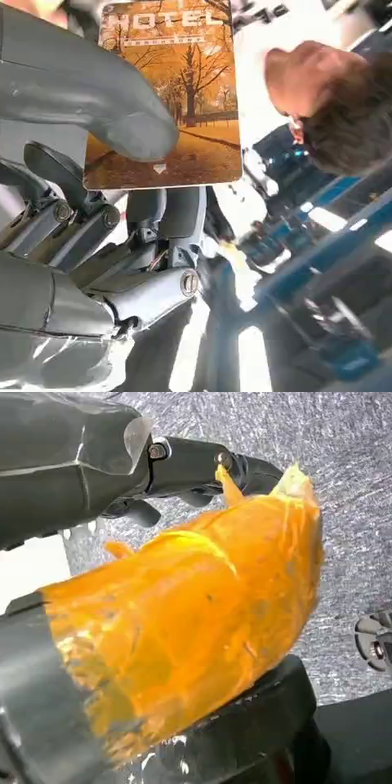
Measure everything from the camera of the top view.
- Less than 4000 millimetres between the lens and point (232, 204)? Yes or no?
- yes
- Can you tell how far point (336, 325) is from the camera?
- About 200.8 centimetres from the camera.
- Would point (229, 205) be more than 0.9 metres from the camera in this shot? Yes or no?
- yes
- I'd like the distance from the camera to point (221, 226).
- Around 203.8 centimetres.
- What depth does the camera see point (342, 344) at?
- Estimated at 194.4 centimetres.
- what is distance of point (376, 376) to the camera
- 198.5 centimetres.
